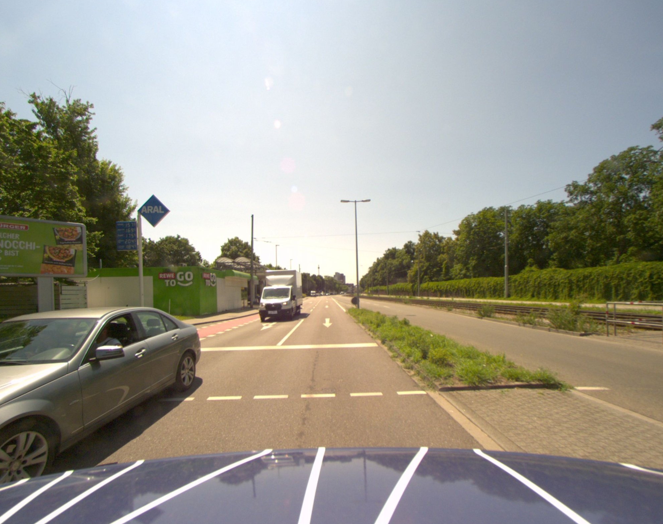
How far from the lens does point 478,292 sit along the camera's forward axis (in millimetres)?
42895

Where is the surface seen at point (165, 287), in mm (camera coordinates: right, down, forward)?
(-12620, 2010, 22532)

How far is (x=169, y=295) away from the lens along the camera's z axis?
2248 centimetres

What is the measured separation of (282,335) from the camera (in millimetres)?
11820

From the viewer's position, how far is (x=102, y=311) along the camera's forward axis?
22297mm

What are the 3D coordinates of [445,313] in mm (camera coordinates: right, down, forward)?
(7982, 3640, 21148)

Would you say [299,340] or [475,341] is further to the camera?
[299,340]

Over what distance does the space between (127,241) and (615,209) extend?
41812 mm

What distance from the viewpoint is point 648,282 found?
68.5 ft

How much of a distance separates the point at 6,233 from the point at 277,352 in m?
15.3

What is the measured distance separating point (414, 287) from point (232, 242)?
46.6 metres

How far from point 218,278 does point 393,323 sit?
63.5ft

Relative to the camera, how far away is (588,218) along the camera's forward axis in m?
32.2

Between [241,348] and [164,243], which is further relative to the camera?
[164,243]

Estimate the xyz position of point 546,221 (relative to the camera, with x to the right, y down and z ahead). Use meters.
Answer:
(29.93, -5.33, 44.00)

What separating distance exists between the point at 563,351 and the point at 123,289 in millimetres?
26348

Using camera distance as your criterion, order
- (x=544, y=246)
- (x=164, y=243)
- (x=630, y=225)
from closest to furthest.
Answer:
(x=630, y=225) → (x=544, y=246) → (x=164, y=243)

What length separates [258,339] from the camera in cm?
1116

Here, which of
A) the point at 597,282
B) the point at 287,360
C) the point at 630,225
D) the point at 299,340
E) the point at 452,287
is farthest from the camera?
the point at 452,287

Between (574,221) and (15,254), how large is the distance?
44439 millimetres

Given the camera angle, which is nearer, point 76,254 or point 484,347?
point 484,347

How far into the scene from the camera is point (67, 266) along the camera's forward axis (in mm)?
15321

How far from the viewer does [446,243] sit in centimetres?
6605
